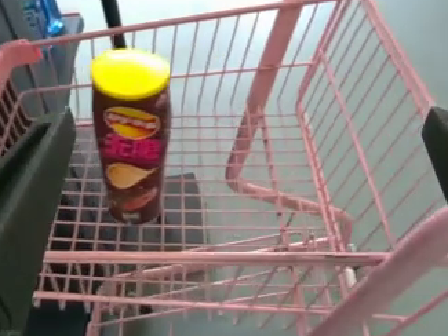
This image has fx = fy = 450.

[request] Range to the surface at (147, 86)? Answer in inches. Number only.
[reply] 13.4
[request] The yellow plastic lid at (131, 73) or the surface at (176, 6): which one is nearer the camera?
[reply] yellow plastic lid at (131, 73)
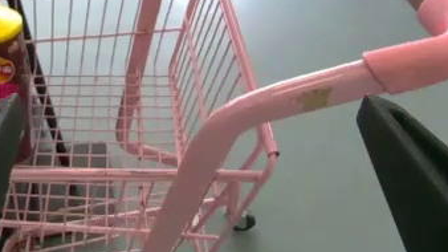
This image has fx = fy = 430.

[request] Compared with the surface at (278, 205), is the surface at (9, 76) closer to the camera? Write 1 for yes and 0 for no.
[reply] 1
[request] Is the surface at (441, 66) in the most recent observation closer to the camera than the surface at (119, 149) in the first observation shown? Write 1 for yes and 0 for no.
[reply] 1
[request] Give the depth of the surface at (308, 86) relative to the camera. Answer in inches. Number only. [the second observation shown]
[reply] 10.0
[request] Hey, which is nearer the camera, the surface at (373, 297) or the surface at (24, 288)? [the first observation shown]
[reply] surface at (24, 288)
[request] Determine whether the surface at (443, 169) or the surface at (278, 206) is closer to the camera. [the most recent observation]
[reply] surface at (443, 169)
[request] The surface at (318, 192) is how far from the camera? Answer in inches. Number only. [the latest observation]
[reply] 43.3
